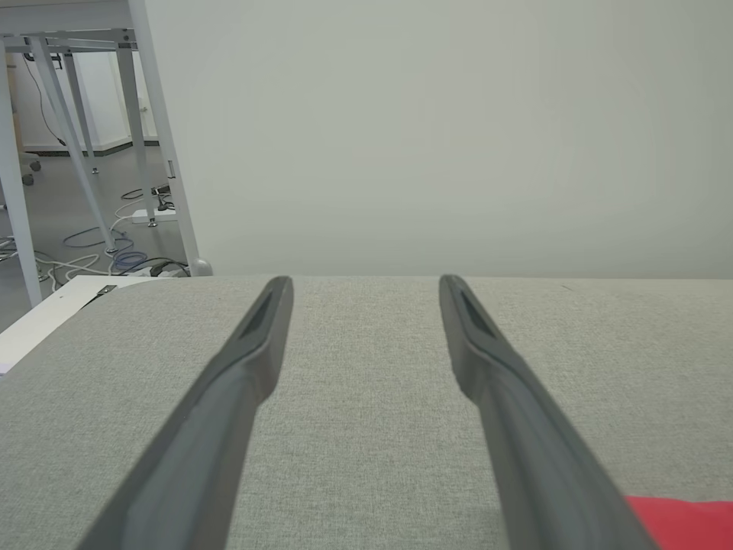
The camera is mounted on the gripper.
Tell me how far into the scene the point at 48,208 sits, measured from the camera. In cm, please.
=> About 182 cm
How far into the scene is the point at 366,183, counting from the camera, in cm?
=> About 68 cm
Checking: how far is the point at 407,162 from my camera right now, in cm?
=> About 65 cm
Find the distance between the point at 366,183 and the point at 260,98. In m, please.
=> About 0.23 m
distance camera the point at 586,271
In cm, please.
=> About 75 cm
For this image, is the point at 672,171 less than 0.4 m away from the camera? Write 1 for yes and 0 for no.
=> 0
